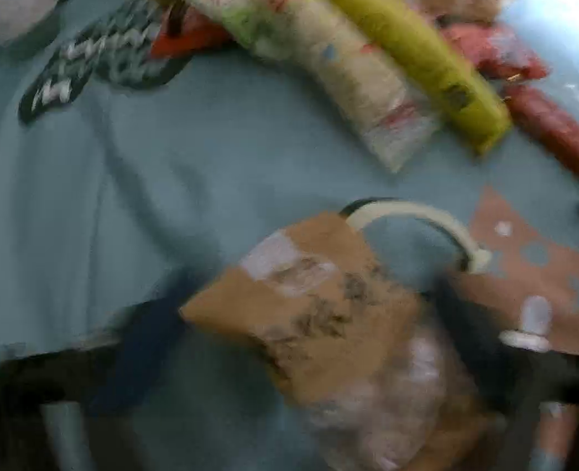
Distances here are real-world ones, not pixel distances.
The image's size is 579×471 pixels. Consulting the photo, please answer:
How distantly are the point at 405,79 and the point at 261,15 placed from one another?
82 millimetres

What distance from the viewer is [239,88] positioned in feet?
0.547

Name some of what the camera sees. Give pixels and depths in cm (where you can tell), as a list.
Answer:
- brown snack bag (332, 326)
- blue cloth (62, 188): 14.5 cm

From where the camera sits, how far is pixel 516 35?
19.0 cm

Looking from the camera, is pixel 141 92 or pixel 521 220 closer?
pixel 521 220

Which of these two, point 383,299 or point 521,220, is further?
point 521,220

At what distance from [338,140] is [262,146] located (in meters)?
0.035

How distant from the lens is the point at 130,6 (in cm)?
21.3

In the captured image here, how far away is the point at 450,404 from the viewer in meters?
0.091

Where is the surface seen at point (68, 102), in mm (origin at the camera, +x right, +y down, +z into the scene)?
(-146, -78, 173)

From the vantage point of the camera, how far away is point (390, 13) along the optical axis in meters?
0.130

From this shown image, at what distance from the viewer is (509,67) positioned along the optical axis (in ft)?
0.512

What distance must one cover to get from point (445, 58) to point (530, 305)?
11.7 cm

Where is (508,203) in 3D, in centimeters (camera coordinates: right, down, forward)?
(10.0, -1.1, 13.2)

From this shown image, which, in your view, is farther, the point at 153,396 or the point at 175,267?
the point at 175,267

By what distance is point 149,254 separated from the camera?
12.9cm

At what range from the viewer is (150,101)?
6.55 inches

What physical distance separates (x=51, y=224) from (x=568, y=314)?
24.1 cm
